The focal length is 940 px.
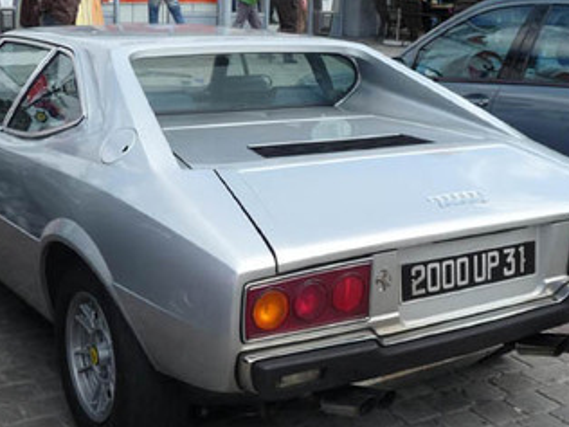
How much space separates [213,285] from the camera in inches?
103

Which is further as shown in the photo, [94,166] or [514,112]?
[514,112]

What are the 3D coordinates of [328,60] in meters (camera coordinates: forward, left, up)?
(4.49, -0.21, 0.74)

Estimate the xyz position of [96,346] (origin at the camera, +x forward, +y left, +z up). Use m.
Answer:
(3.32, 0.65, -0.46)

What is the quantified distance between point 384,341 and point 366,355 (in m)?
0.09

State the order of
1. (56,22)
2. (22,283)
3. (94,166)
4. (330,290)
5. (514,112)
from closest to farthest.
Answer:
(330,290) < (94,166) < (22,283) < (514,112) < (56,22)

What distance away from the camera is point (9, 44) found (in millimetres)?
4503

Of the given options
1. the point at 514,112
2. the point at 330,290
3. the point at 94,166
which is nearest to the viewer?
the point at 330,290

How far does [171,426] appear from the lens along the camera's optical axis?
3.15 m

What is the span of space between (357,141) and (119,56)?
96 centimetres

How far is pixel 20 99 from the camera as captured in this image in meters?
3.97

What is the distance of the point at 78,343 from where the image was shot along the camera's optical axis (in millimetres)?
3432

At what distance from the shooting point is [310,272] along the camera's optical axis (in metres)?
2.67

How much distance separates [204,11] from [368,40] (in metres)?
3.57

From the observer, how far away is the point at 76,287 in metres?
3.32

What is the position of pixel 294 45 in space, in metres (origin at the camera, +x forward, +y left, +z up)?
(4.05, -0.04, 0.73)

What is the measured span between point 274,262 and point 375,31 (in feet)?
60.6

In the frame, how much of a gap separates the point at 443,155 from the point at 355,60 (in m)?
1.21

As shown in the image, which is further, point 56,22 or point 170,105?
point 56,22

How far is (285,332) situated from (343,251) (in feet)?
0.93

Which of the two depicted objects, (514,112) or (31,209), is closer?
(31,209)

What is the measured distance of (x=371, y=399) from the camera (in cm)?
294

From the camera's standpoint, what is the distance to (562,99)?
500cm
